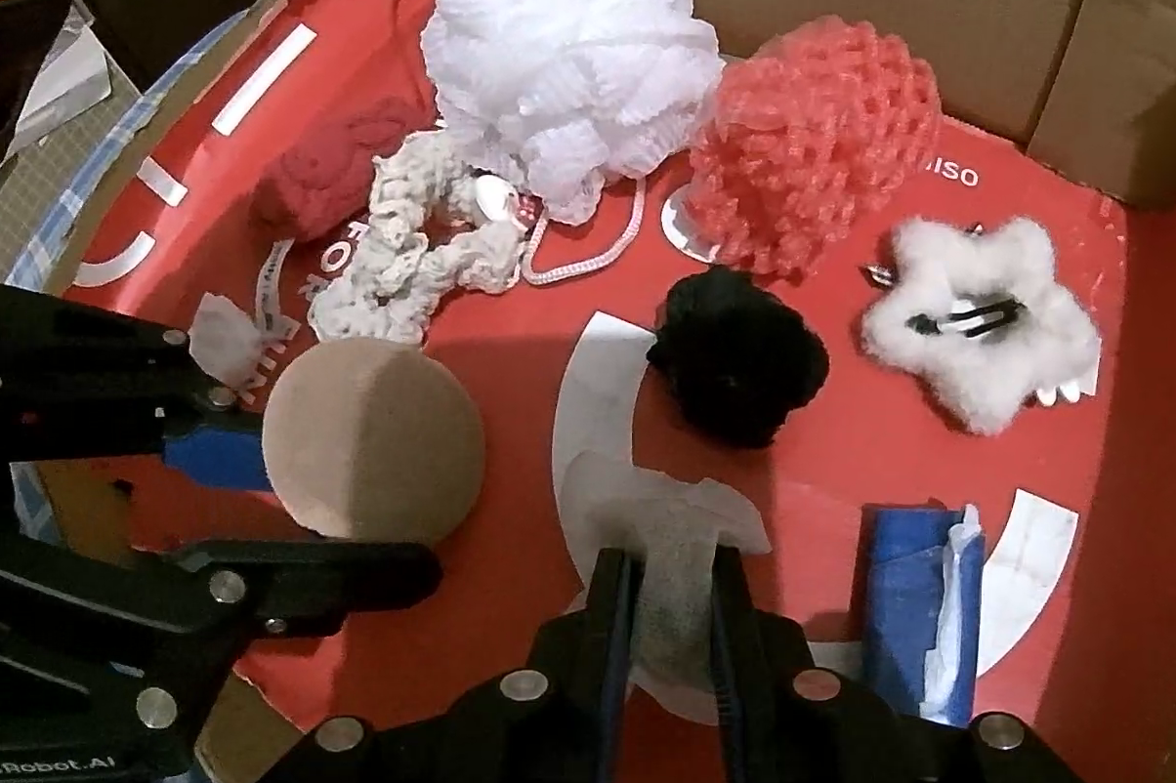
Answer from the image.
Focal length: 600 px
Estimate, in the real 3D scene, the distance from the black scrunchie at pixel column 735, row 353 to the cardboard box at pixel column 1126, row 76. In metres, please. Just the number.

0.150

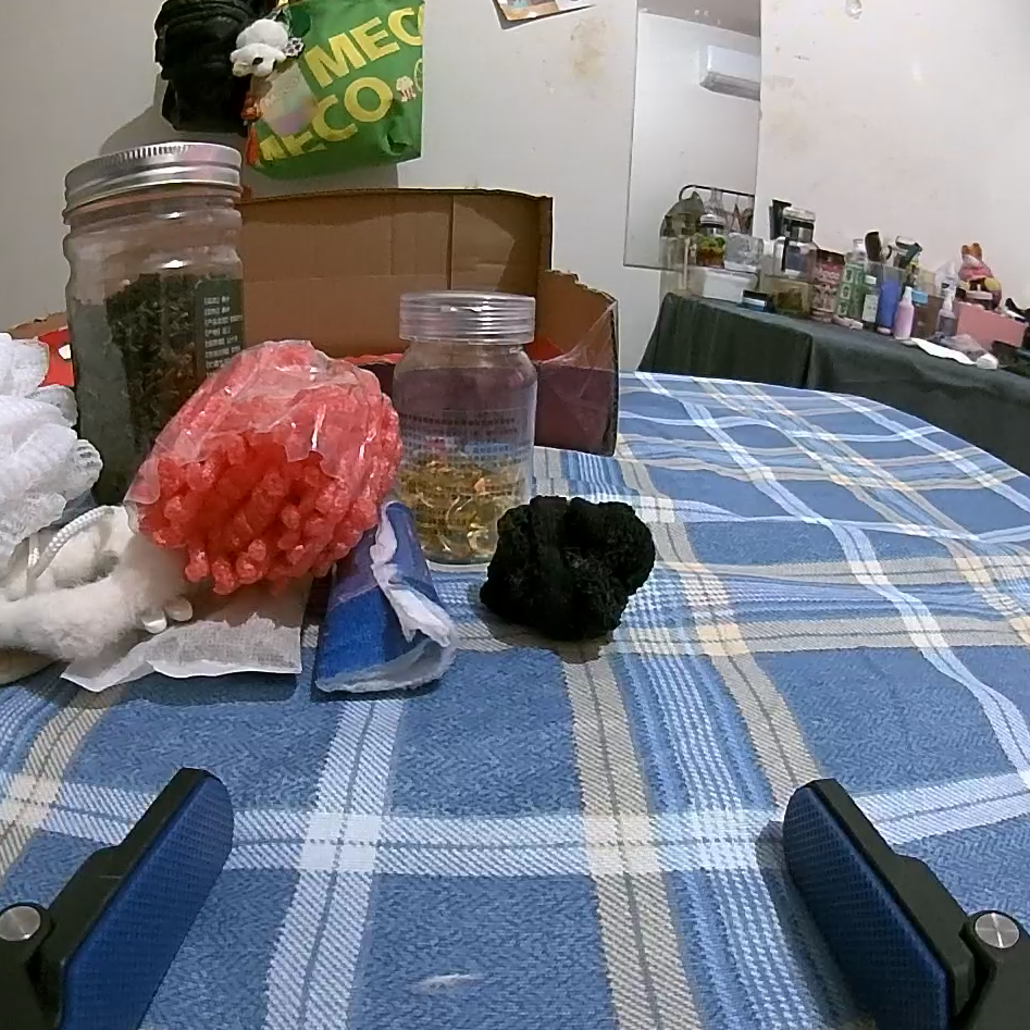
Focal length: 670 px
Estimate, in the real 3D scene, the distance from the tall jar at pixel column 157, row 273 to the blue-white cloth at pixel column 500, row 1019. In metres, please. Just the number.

0.188

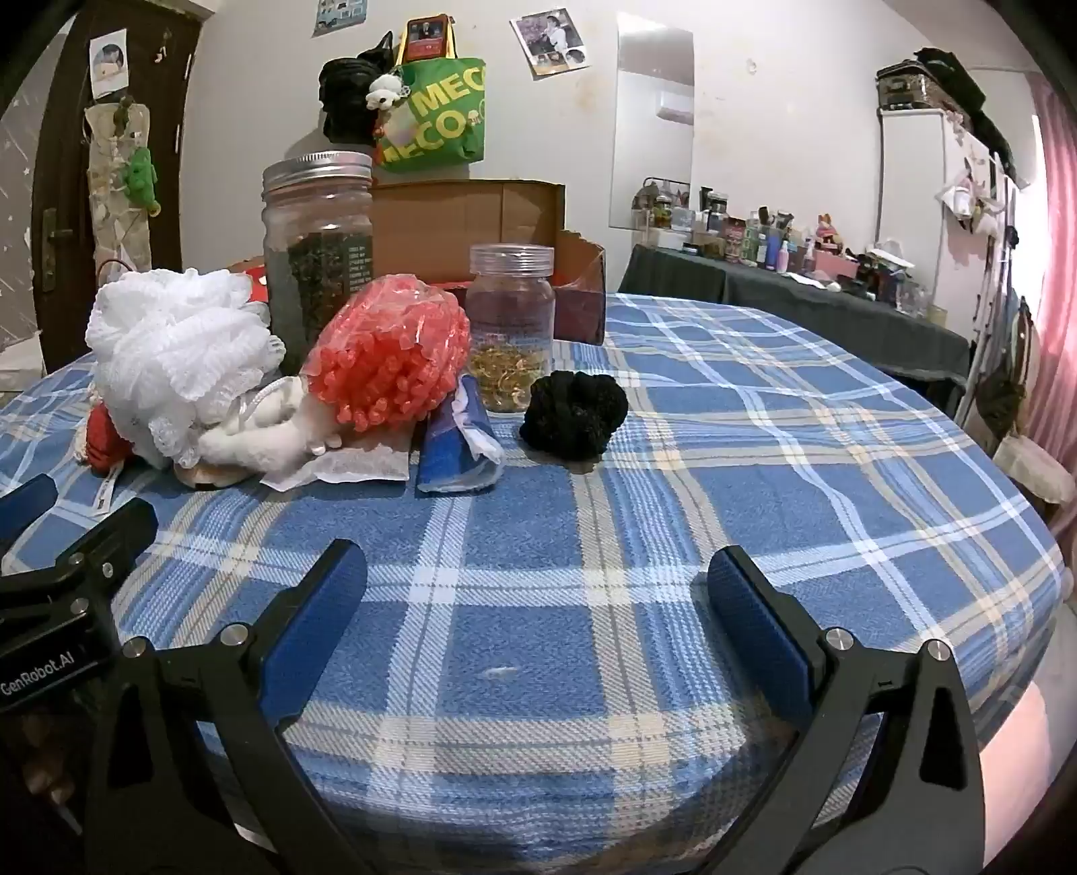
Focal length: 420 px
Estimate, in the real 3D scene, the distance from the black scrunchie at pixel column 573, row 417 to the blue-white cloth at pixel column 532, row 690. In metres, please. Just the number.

0.098

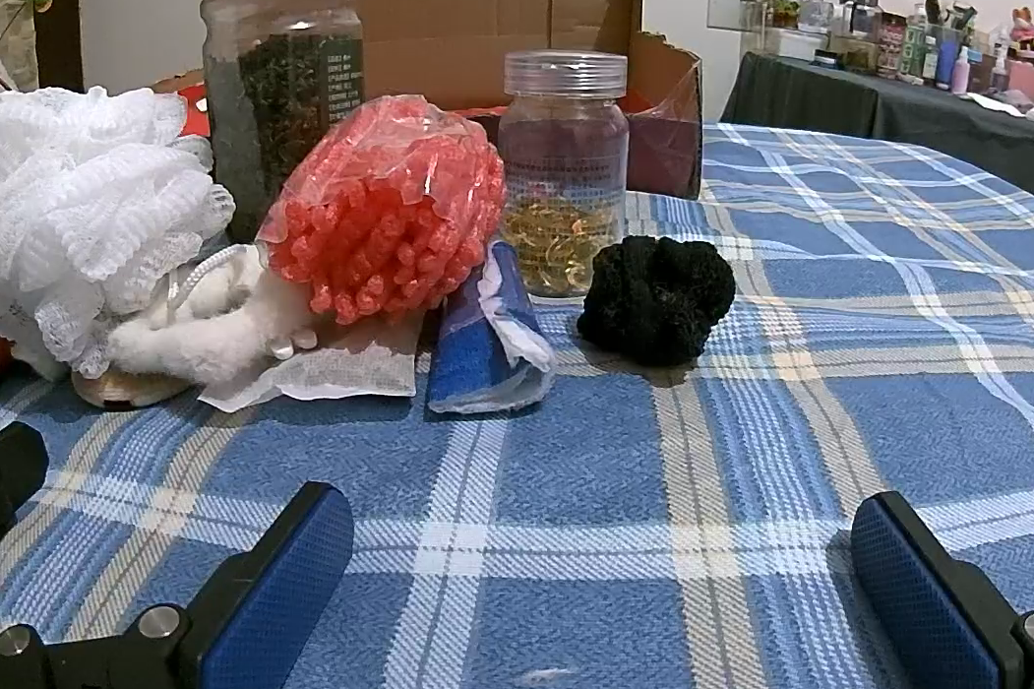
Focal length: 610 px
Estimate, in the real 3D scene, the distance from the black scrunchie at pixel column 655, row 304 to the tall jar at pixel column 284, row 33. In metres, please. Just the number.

0.138

